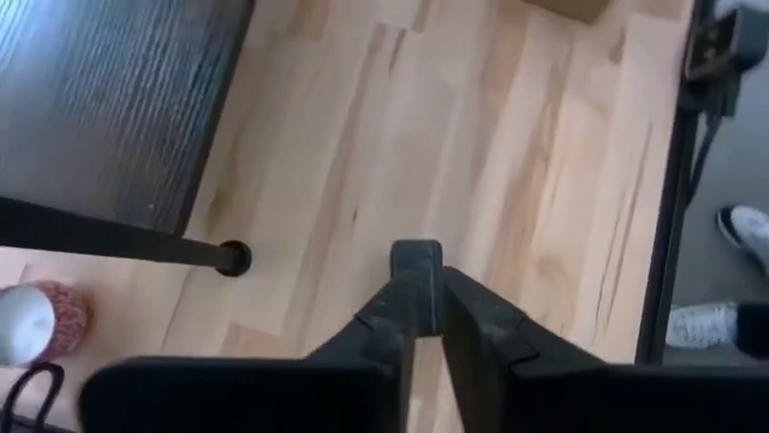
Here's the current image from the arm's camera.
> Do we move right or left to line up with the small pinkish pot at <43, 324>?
Left
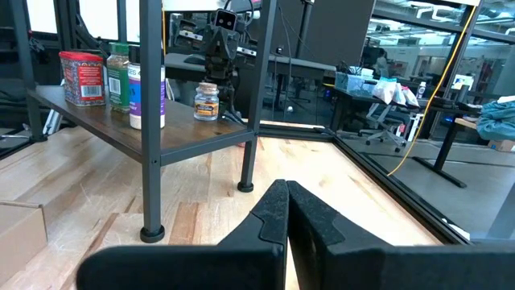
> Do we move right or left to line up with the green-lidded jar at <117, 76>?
Left
